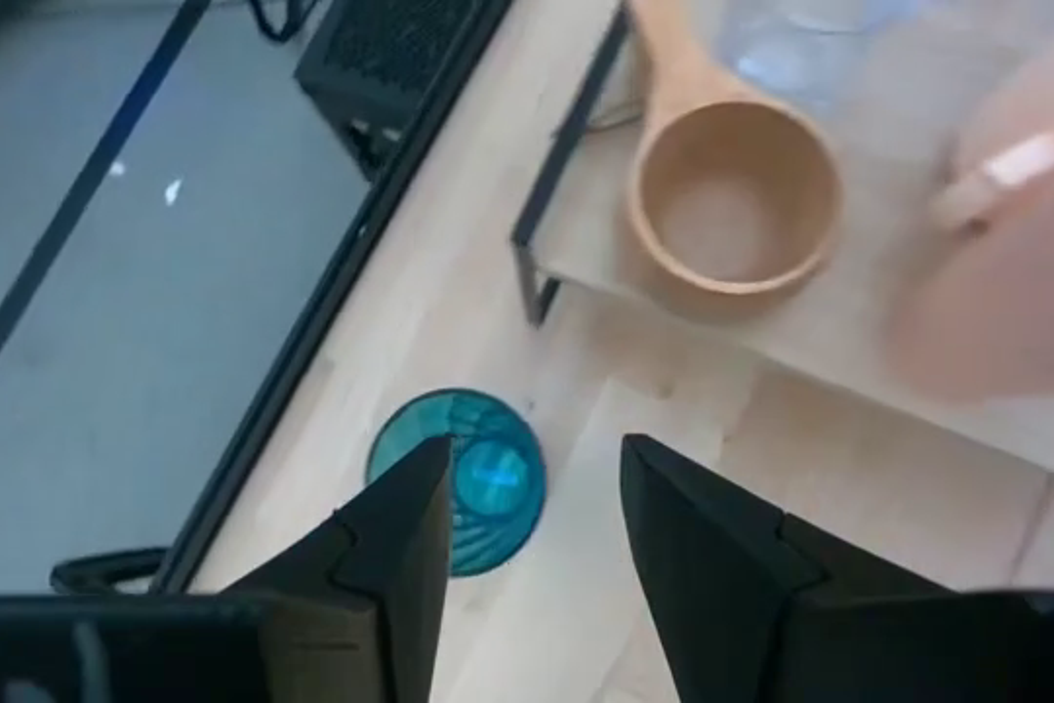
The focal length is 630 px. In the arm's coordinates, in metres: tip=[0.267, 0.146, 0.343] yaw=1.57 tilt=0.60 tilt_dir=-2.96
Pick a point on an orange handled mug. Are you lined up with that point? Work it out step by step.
Orange handled mug: pixel (1033, 127)
Spot straight below the gripper: (561, 501)
Gap right in the picture ≈ 0.191 m
Gap up in the picture ≈ 0.137 m
Picture right, in the arm's axes = (cos(yaw), sin(yaw)) = (cos(1.57), sin(1.57)) = (0.001, 1.000)
Picture up, in the arm's axes = (-sin(yaw), cos(yaw)) = (-1.000, 0.001)
Move = gap right × picture right + gap up × picture up = 0.191 × (0.001, 1.000) + 0.137 × (-1.000, 0.001) = (-0.137, 0.191) m
Target = tip + move = (0.267, 0.146) + (-0.137, 0.191) = (0.130, 0.337) m
Length of the move = √((-0.137)² + 0.191²) = 0.235 m
Lined up (within 0.02 m)? 0.235 ≥ 0.02, so no
